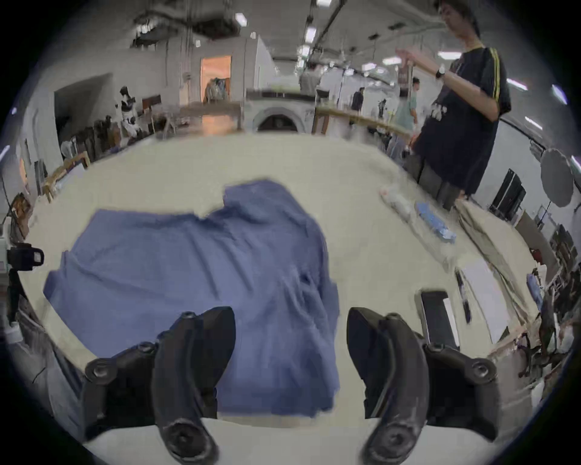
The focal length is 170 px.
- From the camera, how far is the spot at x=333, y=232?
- I'd estimate 33.3 cm.
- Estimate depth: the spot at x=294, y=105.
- I'd say 114.8 cm.
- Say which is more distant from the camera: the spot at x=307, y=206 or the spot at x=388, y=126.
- The farther one is the spot at x=388, y=126.
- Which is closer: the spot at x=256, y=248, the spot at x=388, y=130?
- The closer one is the spot at x=256, y=248.
